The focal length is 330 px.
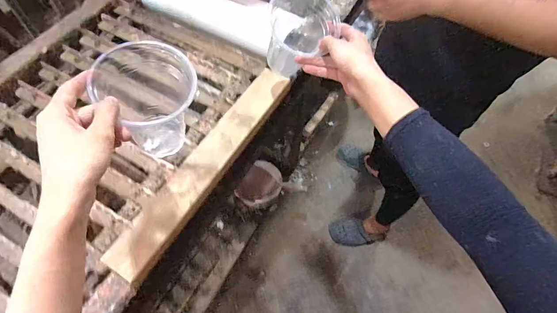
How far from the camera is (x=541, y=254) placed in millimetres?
281

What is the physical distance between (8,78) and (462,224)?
3.116 ft

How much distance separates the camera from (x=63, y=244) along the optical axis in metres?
0.28

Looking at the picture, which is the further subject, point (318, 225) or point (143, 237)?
point (318, 225)

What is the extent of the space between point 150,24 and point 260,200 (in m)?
0.72

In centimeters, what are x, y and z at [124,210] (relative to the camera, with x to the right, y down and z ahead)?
(-29.5, 10.4, 62.7)

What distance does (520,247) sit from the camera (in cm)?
29.4

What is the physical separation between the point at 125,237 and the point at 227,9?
0.66 metres

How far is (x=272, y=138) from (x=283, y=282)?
639mm

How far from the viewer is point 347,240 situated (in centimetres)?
148.6

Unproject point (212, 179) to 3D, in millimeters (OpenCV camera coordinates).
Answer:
(-118, 42, 588)

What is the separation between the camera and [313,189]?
1612 millimetres

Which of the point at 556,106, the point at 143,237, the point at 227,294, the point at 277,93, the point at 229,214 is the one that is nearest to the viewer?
the point at 143,237

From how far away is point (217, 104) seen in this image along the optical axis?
2.444 feet

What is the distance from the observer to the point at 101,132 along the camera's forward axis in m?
0.31

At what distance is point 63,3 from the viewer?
196.5cm

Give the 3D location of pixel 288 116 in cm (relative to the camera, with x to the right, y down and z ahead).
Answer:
(4.2, -16.2, 130.9)

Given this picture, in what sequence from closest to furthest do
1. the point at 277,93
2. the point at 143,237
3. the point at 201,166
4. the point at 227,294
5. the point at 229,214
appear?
the point at 143,237 < the point at 201,166 < the point at 277,93 < the point at 227,294 < the point at 229,214

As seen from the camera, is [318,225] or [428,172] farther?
[318,225]

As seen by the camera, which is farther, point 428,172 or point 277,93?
point 277,93

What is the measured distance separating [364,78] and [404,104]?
60 millimetres

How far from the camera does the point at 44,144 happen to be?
0.30 meters

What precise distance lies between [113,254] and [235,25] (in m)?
0.64
